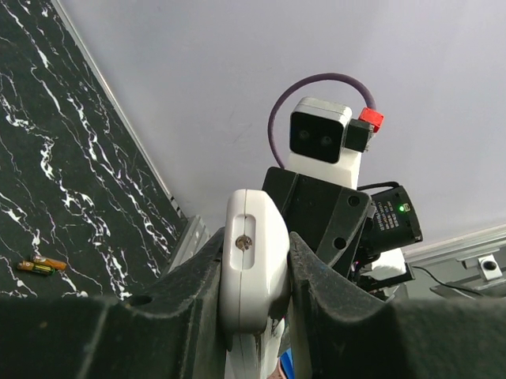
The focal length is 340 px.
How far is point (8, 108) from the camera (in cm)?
43.8
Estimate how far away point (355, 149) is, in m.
0.25
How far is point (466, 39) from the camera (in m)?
0.63
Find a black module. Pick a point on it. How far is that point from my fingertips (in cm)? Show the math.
Where the fingertips would meet: pixel (258, 233), depth ≈ 14.9 cm
Black module: pixel (391, 230), depth ≈ 30.4 cm
Forward = object depth − fingertip depth = 30.4 − 14.9 = 15.5 cm
Right of the fingertips ≈ 11.7 cm
Down from the fingertips ≈ 1.6 cm
Straight-line distance = √(forward² + right² + down²) = √(15.5² + 11.7² + 1.6²) = 19.5 cm
